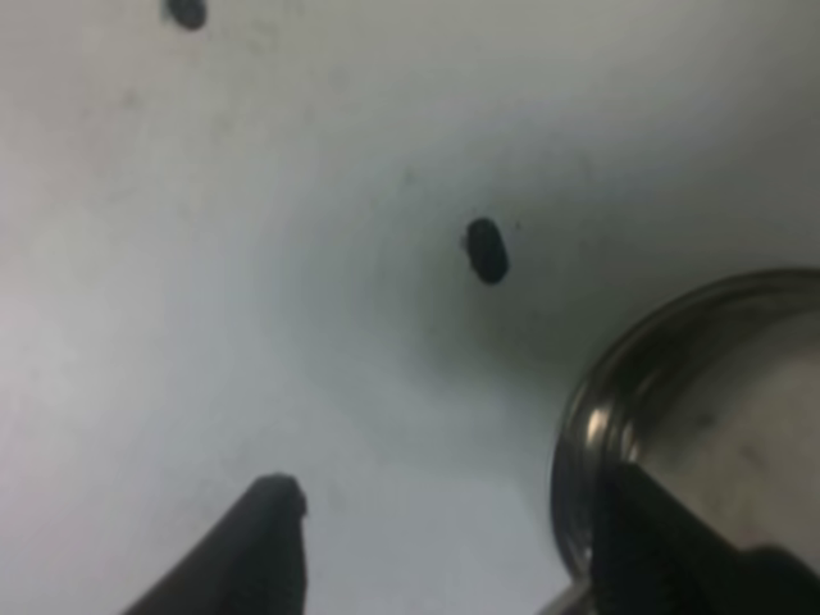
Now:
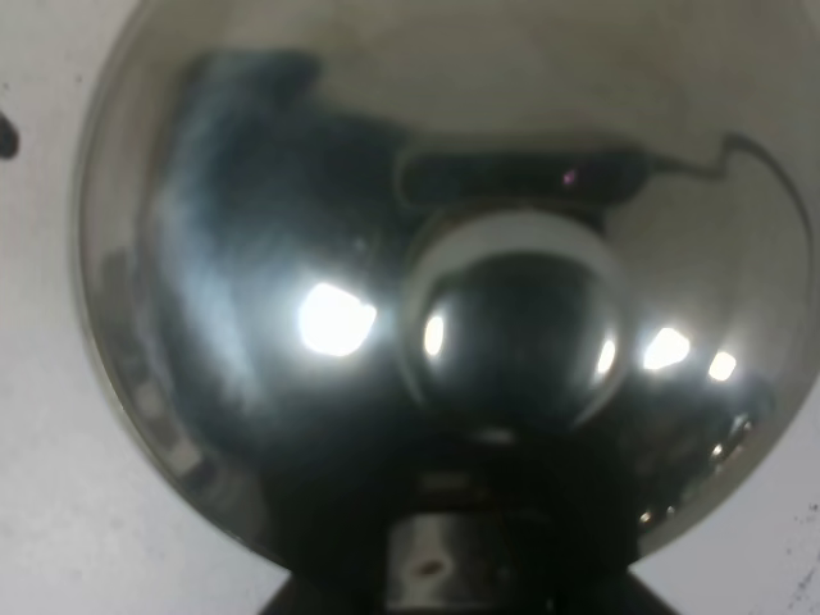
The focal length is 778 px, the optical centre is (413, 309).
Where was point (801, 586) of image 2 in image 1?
out of view
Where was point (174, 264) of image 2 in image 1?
[581, 423]
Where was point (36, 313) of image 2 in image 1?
[446, 413]
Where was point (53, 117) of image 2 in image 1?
[543, 268]
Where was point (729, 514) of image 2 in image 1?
out of view
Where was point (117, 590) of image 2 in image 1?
out of view
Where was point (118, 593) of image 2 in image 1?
out of view
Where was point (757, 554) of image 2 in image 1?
out of view
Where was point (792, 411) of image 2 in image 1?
out of view
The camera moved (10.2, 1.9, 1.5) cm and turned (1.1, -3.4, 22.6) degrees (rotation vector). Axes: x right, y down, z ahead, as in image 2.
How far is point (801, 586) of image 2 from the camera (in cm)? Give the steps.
Same point in image 1: out of view, so can't triangulate
Depth ≈ 18.4 cm
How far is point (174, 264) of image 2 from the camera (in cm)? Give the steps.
Same point in image 1: (581, 423)
Lens distortion: small
With the camera's turn undone = (581, 423) rotated by (-1.1, 3.4, -22.6) degrees = (664, 356)
Parallax in x = 664 − 174 = 490 px
Pixels from centre = 664 − 413 = 251 px
Depth = (focal length × move right − pixels from centre × move ahead) ÷ parallax = (778 × 10.2 − 251 × 1.5) ÷ 490 = (7935.6 − 376.5) ÷ 490 = 7559.1 ÷ 490 = 15.4 cm
